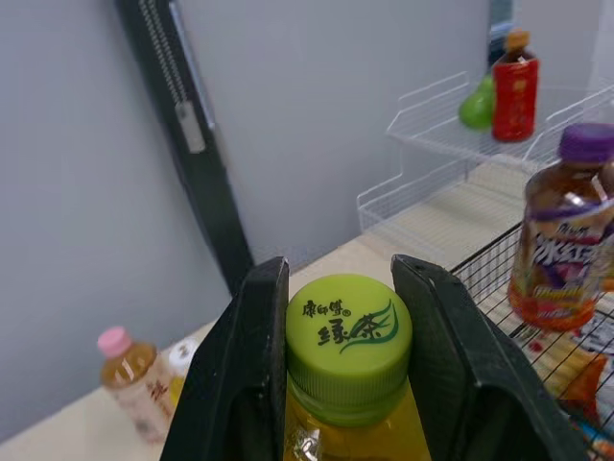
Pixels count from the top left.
Operator: Would you say the surface at x=558, y=344 is behind the surface at x=417, y=369, depth-wise, from the camera's view? Reply YES or NO.
Robot: YES
Operator: closest to cam between the surface at x=584, y=160 and the surface at x=532, y=64?
Robot: the surface at x=584, y=160
Operator: Guess how far the surface at x=399, y=298 is from the lens. Use mm.
Robot: 86 mm
Operator: camera to the surface at x=153, y=106 distance pls
Use mm.
Robot: 582 mm
Operator: How far does the surface at x=508, y=78 lie from the point of view of this shot? Use mm.
Robot: 535 mm
Operator: Based on this photo, what's the distance between the surface at x=558, y=344 and the surface at x=532, y=64? Use mm.
Robot: 390 mm
